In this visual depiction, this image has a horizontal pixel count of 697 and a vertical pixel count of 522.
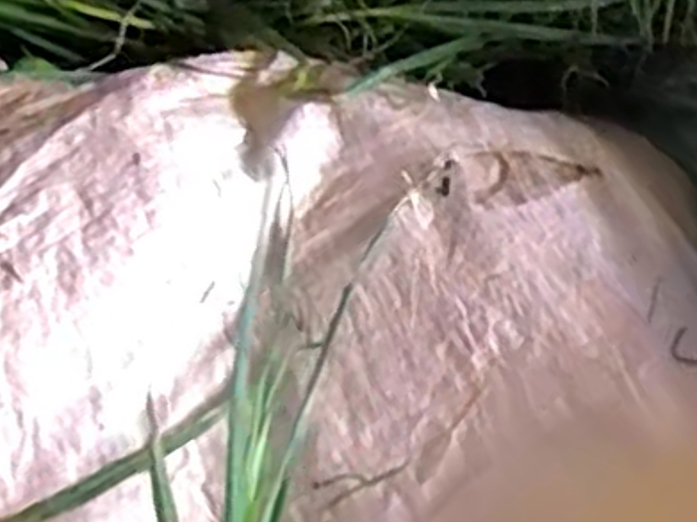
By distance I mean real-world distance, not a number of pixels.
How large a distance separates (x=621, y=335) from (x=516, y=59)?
15.22 inches

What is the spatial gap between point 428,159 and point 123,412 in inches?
11.27

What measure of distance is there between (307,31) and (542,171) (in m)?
0.344

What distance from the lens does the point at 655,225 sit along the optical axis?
73.1 centimetres

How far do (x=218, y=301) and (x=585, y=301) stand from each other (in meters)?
0.238

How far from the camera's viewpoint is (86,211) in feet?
2.358

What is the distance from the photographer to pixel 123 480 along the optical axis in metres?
0.614

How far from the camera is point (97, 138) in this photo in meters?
0.769

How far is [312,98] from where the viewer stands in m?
0.839

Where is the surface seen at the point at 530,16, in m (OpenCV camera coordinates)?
(0.169, -0.227, 0.935)

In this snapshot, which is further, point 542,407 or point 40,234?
point 40,234

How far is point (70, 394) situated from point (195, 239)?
132 mm

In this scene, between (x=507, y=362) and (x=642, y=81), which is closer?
(x=507, y=362)

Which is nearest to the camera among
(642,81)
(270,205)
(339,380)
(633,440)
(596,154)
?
(633,440)

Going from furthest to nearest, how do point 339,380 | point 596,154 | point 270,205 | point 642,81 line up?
point 642,81 > point 596,154 > point 270,205 > point 339,380

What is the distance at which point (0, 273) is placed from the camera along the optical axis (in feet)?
2.224

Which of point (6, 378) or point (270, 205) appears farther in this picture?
point (270, 205)

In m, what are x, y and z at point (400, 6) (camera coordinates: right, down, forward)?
(0.048, -0.242, 0.967)

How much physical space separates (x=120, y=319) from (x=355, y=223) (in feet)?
0.574

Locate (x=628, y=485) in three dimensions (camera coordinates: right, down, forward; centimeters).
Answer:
(15.5, 12.4, 57.6)

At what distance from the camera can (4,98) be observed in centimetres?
88.1

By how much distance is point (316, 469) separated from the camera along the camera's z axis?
619mm

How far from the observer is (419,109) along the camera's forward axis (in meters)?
0.840
